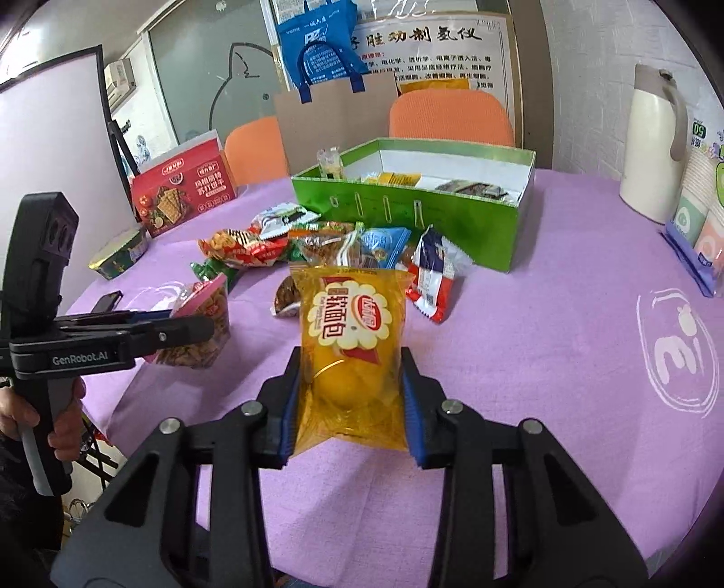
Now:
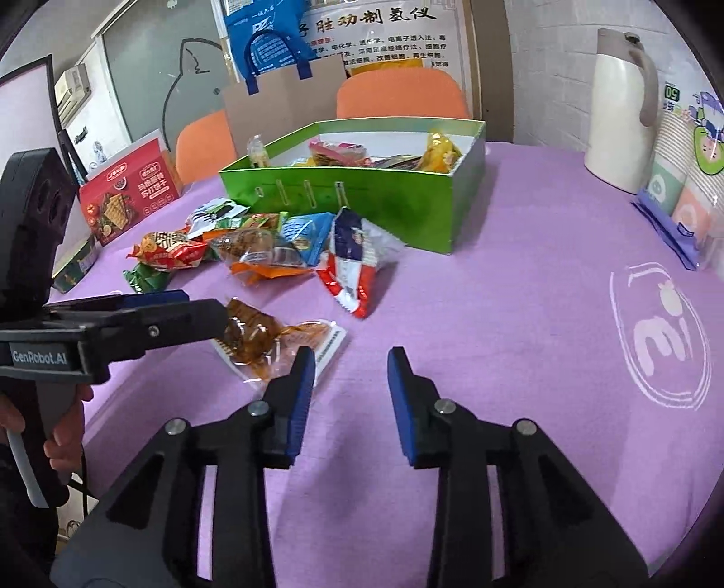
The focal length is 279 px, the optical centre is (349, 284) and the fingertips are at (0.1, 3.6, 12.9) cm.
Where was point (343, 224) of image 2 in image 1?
[428, 240]
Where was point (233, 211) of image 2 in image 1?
[305, 217]
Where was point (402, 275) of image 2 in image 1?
[470, 287]
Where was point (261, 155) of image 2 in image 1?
[338, 167]
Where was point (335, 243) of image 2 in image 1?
[420, 256]
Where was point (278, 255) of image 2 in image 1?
[364, 262]
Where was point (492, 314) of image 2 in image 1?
[542, 325]
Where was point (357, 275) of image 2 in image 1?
[438, 285]
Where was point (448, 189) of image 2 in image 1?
[512, 217]
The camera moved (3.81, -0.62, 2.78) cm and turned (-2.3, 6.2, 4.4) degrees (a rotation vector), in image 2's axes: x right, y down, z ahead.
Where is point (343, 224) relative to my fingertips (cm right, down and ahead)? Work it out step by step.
In image 1: (428, 240)
Lens distortion: small
With the camera's turn undone = (428, 240) rotated by (2.3, -6.2, -4.4) degrees = (393, 225)
Parallax in x = 393 - 343 = 50 px
Pixels from centre = 393 - 349 = 44 px
Depth = (focal length × move right - pixels from centre × move ahead) / parallax = (279 × 3.81 - 44 × 2.78) / 50 = (1062.99 - 122.32) / 50 = 940.67 / 50 = 18.8 cm
Right of the camera = (x - centre x) × depth / focal length = (343 - 349) × 18.8 / 279 = -0.4 cm
Down from the camera = (y - centre y) × depth / focal length = (224 - 284) × 18.8 / 279 = -4.0 cm
Offset = (right, down, depth) - fingertips = (-0.4, -4.0, 18.8) - (0.1, 3.6, 12.9) = (-0.5, -7.6, 5.9) cm
Would the fingertips close on that exact spot? no
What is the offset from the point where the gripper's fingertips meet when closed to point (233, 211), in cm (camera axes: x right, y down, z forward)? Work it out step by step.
In image 1: (305, 217)
Lens distortion: too large to triangulate
Depth ≈ 30.2 cm
Right of the camera ≈ -13.8 cm
Down from the camera ≈ -8.7 cm
Offset = (right, down, depth) - fingertips = (-13.8, -8.7, 30.2) - (0.1, 3.6, 12.9) = (-13.9, -12.3, 17.3) cm
Would the fingertips close on that exact spot? no
